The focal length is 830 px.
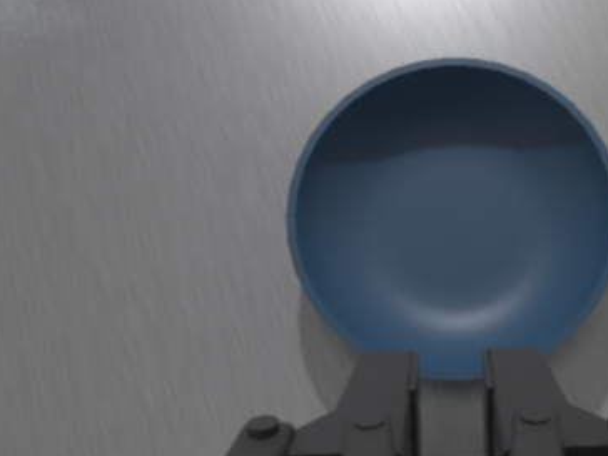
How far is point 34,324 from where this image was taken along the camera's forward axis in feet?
1.016

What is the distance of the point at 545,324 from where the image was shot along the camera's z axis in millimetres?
260

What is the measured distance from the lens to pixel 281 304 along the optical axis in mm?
295

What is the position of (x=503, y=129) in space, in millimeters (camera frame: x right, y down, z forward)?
(72, -35, 289)

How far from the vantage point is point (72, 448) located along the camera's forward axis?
29.5 cm

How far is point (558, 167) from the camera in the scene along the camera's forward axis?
0.280 meters

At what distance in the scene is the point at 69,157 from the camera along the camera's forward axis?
1.070 feet

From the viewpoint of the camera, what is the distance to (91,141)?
1.071ft

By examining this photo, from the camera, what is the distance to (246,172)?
12.26 inches

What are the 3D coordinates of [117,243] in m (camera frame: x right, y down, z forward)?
(-0.064, 0.005, 0.313)

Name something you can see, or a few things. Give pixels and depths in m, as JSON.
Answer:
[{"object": "bowl", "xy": [455, 214], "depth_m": 0.288}]
